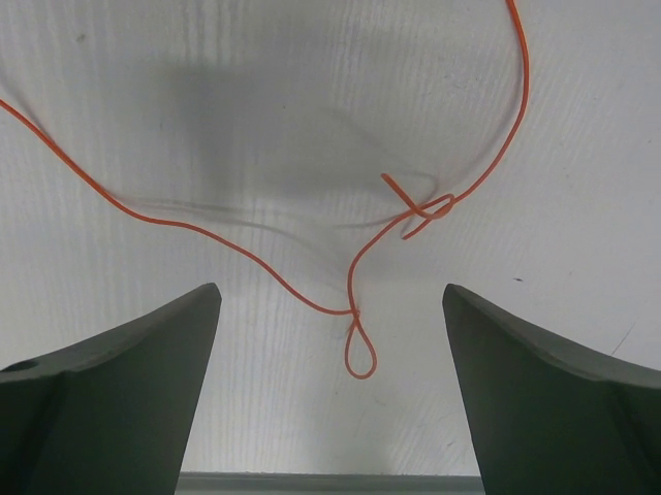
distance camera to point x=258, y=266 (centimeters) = 19.1
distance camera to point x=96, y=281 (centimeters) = 18.7
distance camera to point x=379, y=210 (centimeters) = 18.1
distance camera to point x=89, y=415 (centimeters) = 7.2
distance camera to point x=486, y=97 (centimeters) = 15.9
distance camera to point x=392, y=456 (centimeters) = 28.4
